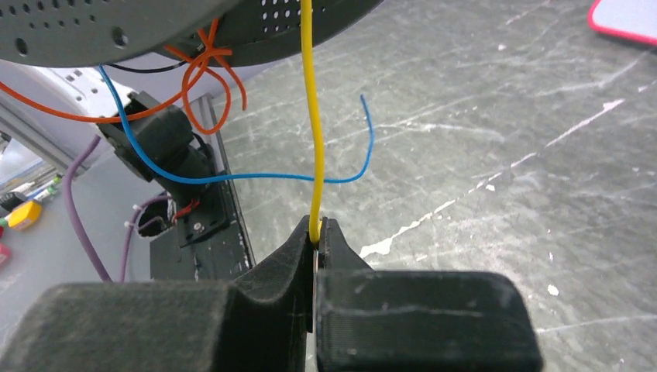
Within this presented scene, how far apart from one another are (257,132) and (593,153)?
44.4 centimetres

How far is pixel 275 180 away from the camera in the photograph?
1.505 ft

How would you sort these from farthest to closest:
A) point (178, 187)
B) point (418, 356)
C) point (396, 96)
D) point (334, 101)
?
point (334, 101) > point (396, 96) > point (178, 187) > point (418, 356)

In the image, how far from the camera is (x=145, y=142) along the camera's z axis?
1.259ft

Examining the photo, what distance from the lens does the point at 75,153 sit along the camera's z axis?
2.209 feet

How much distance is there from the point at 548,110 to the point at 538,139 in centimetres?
4.7

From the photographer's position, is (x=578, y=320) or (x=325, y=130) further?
(x=325, y=130)

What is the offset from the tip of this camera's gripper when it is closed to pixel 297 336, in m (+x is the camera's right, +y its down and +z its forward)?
(-0.001, 0.008, -0.091)

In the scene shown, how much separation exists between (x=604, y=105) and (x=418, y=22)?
35.8 centimetres

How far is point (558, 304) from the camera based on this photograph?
0.25 meters

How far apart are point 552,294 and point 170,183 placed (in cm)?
43.8

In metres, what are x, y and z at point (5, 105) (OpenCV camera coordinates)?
(-0.558, -0.134, 0.564)

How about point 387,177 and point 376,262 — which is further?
point 387,177

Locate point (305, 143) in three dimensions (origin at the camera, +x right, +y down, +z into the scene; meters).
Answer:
(-0.042, -0.059, 0.488)

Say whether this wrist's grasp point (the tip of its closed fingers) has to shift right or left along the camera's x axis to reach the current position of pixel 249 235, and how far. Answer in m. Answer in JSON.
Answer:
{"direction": "left", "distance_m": 0.097}

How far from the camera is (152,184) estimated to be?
552 mm

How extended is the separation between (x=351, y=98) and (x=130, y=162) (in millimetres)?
315

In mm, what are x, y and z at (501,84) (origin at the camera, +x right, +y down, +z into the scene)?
(216, -128, 431)

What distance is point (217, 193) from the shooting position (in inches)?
18.38

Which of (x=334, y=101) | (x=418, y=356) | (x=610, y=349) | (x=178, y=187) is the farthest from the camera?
(x=334, y=101)

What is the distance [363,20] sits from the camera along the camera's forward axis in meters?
0.69

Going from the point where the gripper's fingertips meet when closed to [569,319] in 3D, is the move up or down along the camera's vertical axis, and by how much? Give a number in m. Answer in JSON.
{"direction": "down", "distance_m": 0.081}

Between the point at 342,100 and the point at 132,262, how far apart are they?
37.5 centimetres

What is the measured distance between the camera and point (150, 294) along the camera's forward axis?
0.03 meters

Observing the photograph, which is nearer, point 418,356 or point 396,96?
point 418,356

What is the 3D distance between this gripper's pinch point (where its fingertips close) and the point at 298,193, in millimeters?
280

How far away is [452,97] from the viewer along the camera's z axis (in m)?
0.45
